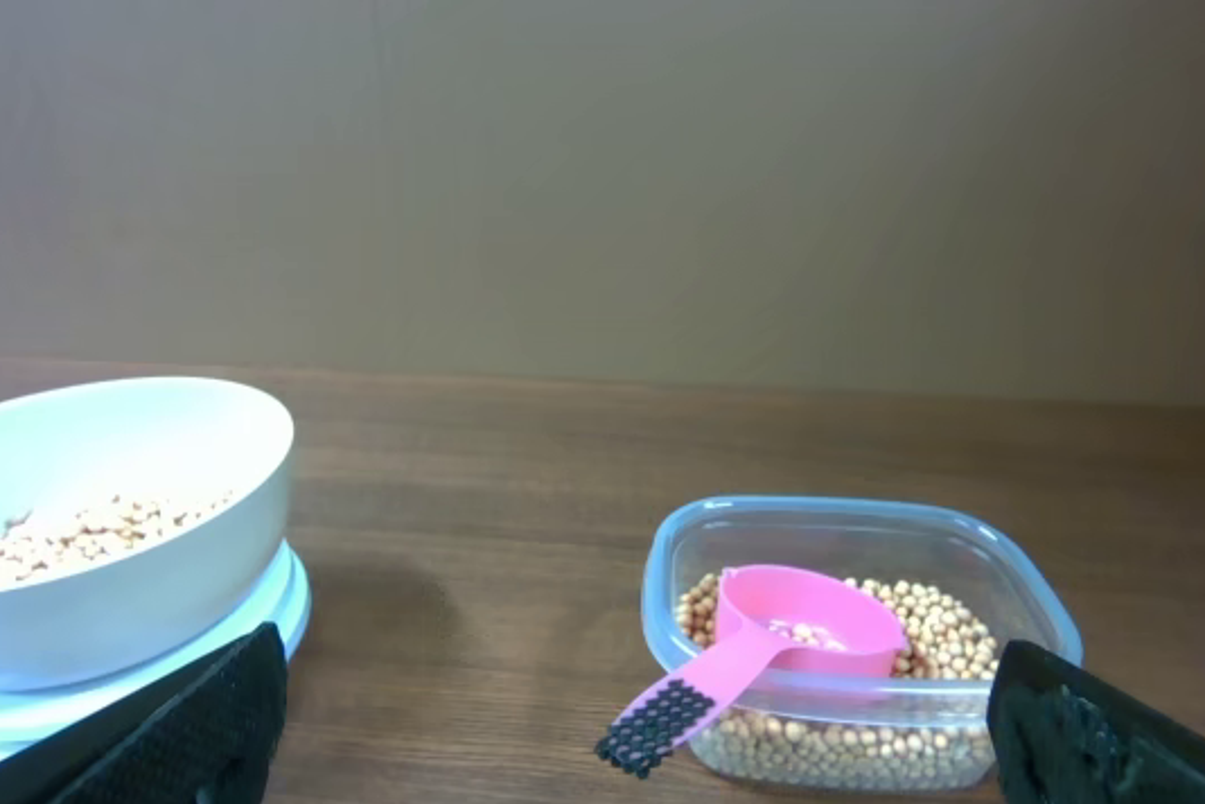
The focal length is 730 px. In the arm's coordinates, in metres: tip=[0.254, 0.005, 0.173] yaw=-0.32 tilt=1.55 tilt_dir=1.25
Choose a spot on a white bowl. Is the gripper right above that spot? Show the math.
White bowl: at (138, 437)
Going straight down, the gripper lands: below the image
Error right in the image: about -0.253 m
Error up in the image: about 0.254 m
Image right, in the arm's axes = (cos(yaw), sin(yaw)) = (cos(-0.32), sin(-0.32)) = (0.949, -0.315)
Image up, in the arm's axes = (-sin(yaw), cos(yaw)) = (0.315, 0.949)
Move = error right * image right + error up * image up = -0.253 * (0.949, -0.315) + 0.254 * (0.315, 0.949) = (-0.160, 0.321) m
Goal = tip + move = (0.254, 0.005) + (-0.160, 0.321) = (0.094, 0.326) m
Length of the move = sqrt((-0.160)^2 + 0.321^2) = 0.359 m
Lined up (within 0.02 m)? 0.359 >= 0.02, so no
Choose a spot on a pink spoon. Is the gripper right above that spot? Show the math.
Pink spoon: at (779, 599)
Going straight down, the gripper lands: below the image
Error right in the image: about 0.066 m
Error up in the image: about 0.185 m
Image right, in the arm's axes = (cos(yaw), sin(yaw)) = (cos(-0.32), sin(-0.32)) = (0.949, -0.315)
Image up, in the arm's axes = (-sin(yaw), cos(yaw)) = (0.315, 0.949)
Move = error right * image right + error up * image up = 0.066 * (0.949, -0.315) + 0.185 * (0.315, 0.949) = (0.121, 0.155) m
Goal = tip + move = (0.254, 0.005) + (0.121, 0.155) = (0.375, 0.160) m
Length of the move = sqrt(0.121^2 + 0.155^2) = 0.197 m
Lined up (within 0.02 m)? 0.197 >= 0.02, so no
